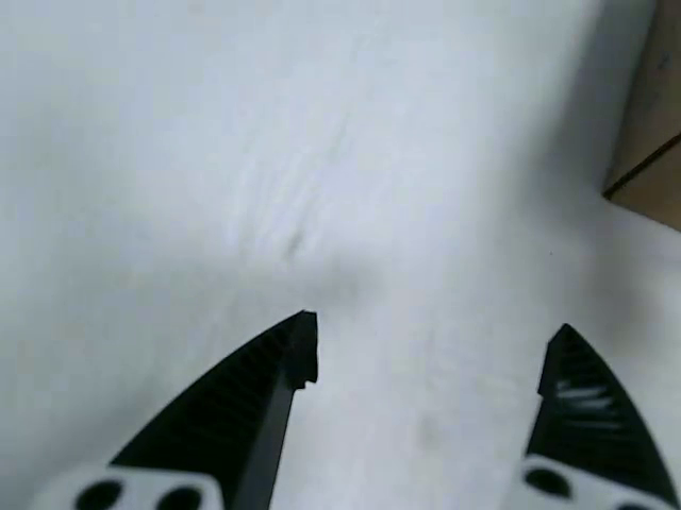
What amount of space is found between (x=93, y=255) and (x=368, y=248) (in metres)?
0.108

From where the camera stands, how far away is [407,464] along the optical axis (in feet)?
0.552

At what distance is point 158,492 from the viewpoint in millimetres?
71

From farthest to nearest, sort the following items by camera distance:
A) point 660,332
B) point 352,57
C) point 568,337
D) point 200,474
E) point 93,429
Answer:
point 352,57 > point 660,332 > point 93,429 > point 568,337 > point 200,474

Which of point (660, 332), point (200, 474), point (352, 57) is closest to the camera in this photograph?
point (200, 474)

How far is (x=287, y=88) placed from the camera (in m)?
0.229

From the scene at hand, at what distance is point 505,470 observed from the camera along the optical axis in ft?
0.561

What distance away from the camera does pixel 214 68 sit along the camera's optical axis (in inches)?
9.02

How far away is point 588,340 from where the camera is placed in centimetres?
19.4

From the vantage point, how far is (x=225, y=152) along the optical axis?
0.690ft

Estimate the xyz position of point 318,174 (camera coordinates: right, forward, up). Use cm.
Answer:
(-0.9, 21.1, 3.5)

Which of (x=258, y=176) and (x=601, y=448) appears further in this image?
(x=258, y=176)

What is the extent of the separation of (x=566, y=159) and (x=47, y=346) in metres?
0.234

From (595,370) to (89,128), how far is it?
0.209 metres

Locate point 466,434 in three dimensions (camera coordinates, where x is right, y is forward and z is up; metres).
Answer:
(0.046, 0.174, -0.065)

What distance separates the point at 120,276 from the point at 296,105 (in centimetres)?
10.9

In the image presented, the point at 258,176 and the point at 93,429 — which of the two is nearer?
the point at 93,429

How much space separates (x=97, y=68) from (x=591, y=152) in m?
0.236

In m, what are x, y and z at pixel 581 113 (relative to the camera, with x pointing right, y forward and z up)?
(0.123, 0.245, 0.072)

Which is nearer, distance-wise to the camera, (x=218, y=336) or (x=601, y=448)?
(x=601, y=448)

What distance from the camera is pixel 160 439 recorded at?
3.37 inches

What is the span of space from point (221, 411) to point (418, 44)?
222 millimetres

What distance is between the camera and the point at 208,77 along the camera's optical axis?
226 mm
